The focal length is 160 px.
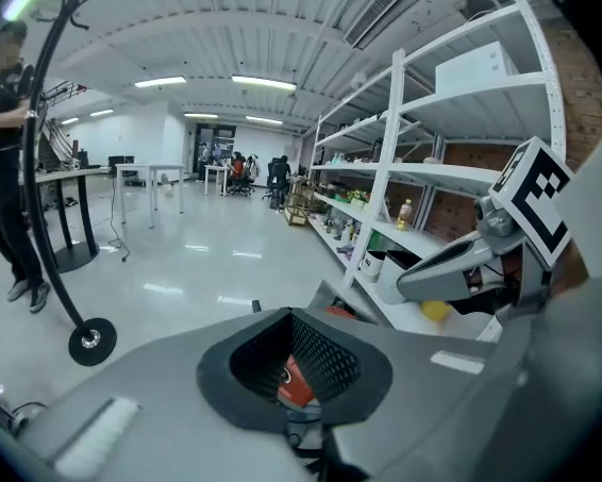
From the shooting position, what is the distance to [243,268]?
1214 mm

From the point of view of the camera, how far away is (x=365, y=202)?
59.45 inches

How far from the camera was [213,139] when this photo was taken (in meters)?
4.816

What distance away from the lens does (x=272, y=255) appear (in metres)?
1.495

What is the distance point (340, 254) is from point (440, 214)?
91.8 cm

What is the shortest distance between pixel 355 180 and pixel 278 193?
5.696 feet

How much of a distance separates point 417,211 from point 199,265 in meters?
1.864

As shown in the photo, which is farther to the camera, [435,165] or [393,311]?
[393,311]

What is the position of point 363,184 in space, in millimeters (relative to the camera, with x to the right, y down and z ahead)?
(856, -761, 2043)

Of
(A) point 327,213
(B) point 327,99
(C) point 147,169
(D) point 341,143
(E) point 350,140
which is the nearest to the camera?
(C) point 147,169

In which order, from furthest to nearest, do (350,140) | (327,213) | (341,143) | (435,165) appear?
(327,213) > (341,143) > (350,140) > (435,165)

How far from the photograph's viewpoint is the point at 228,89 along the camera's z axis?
269.4 cm

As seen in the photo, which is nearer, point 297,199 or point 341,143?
point 341,143

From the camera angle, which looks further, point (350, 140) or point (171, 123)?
point (171, 123)

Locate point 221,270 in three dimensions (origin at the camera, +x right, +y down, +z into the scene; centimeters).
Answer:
(-59.5, 23.1, 112.2)

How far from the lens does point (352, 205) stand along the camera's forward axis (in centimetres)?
164.2

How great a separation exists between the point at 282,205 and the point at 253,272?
234.9cm

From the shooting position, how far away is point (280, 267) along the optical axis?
1.348 meters

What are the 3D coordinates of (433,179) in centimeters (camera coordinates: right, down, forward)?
(79.4, -35.3, 76.7)

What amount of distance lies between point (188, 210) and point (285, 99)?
11.802 ft

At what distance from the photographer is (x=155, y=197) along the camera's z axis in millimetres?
1854

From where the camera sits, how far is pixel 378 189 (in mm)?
1007

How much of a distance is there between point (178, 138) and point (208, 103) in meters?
1.591
